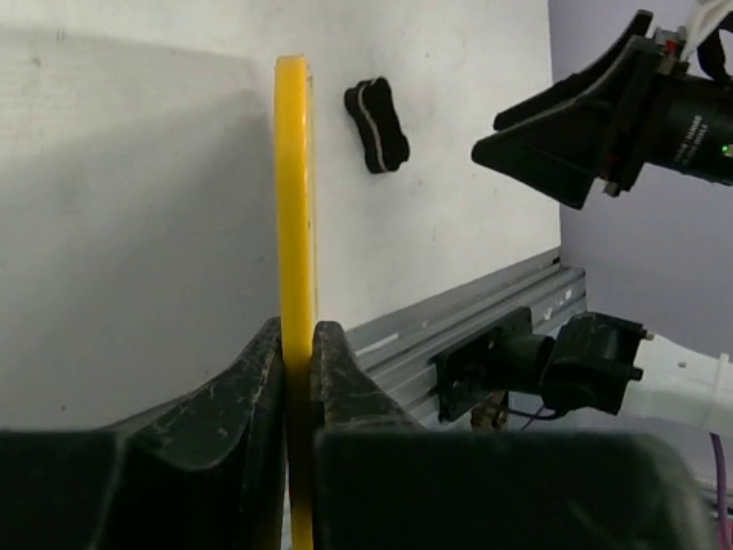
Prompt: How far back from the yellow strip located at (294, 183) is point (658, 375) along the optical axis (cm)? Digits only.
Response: 42.5

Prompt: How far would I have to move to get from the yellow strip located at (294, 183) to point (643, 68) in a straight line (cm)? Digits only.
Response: 30.1

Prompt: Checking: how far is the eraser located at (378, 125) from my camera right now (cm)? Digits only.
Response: 46.6

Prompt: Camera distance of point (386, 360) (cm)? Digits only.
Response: 52.0

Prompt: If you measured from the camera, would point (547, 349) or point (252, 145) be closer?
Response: point (252, 145)

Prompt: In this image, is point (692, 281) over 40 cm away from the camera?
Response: Yes.

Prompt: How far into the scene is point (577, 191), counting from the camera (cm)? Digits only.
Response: 39.0

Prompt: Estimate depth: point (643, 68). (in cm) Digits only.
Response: 34.0

